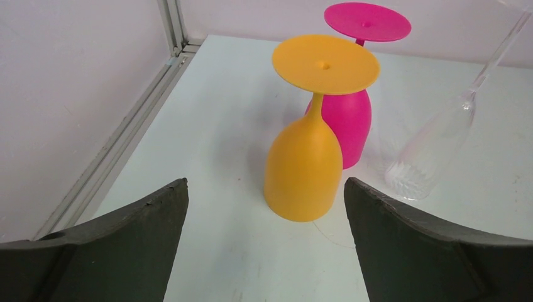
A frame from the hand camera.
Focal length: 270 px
**Question:** Along the approach direction, how far is the stem @ (510, 39) past the fingertips? Answer in mm. No need to be exact.
**Answer:** 101 millimeters

**Question:** Could you tell me how far to the left or right the stem @ (510, 39) is from the fingers? Answer in mm. No need to be exact.
**Answer:** right 173 millimeters

